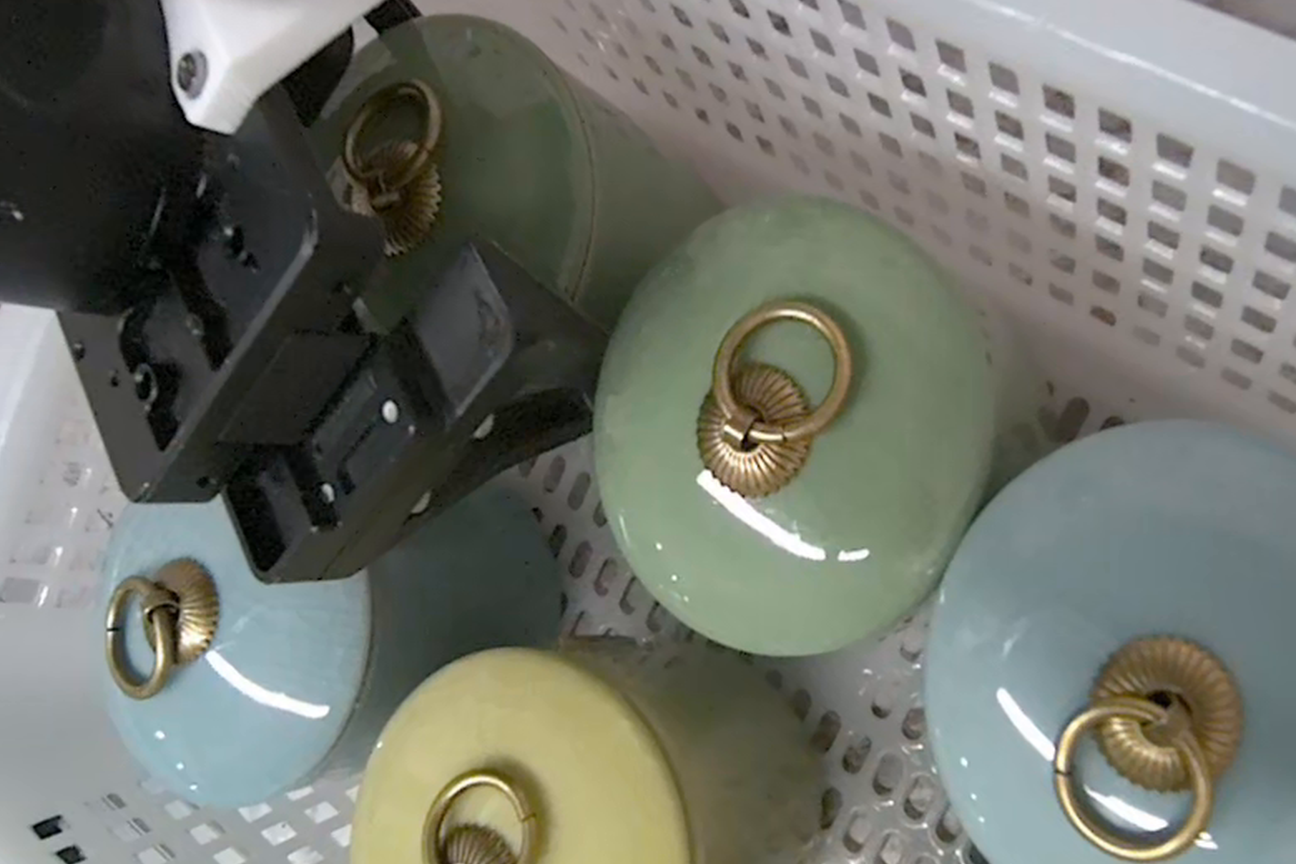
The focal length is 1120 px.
What's the minimum gripper opening that fits around the green neighbour, in inches? A rough figure will do. Leave out the unit.
3

What distance is the green neighbour from the camera at, in inches? A rough figure will do. Leave out the unit.
8

Camera distance of the lid, in inches? A rough figure will do. Leave out the unit.
9

How far is the green neighbour at pixel (791,422) to the lid at pixel (529,145), in inches? A rough figure will do. Leave out the unit.
3

